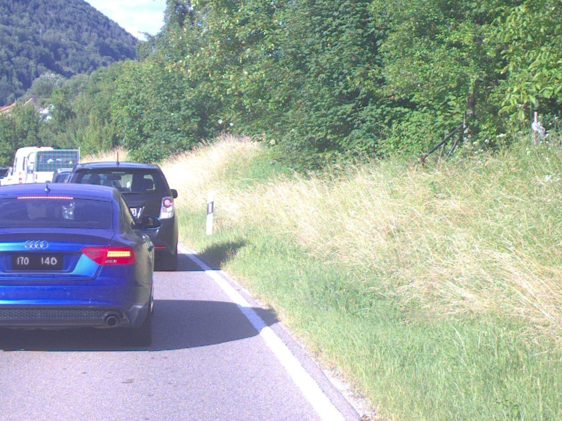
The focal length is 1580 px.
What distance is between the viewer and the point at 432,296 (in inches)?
635

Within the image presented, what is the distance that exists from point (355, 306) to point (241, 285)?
15.2 ft

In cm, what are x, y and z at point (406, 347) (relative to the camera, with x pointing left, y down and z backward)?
(-98, 107, -1238)

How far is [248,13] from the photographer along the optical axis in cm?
4697

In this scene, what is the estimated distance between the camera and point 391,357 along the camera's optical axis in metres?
11.7

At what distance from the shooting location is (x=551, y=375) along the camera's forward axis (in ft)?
33.5

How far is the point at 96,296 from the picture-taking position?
12306 mm

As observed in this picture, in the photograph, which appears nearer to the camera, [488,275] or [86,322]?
[86,322]

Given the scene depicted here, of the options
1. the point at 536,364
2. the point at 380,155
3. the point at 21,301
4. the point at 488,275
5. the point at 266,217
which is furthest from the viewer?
the point at 380,155

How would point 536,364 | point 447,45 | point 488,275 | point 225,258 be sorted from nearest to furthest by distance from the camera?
point 536,364 < point 488,275 < point 225,258 < point 447,45

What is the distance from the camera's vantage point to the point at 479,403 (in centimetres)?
972

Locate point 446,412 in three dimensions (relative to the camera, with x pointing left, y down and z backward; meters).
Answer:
(-0.98, 1.19, -9.40)

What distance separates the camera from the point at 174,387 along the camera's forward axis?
11.2m

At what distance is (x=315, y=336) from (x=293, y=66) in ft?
108

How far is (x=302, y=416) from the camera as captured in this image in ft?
32.4

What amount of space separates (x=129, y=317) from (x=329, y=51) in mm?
29915

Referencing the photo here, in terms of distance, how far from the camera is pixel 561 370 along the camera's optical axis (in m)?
10.4

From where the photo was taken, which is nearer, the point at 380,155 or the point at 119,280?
the point at 119,280

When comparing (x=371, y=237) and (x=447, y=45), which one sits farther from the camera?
(x=447, y=45)

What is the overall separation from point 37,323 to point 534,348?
12.7ft

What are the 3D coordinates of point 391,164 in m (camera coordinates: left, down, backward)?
(-2.52, -1.03, -36.14)

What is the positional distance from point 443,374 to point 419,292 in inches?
235

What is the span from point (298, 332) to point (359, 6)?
84.3ft
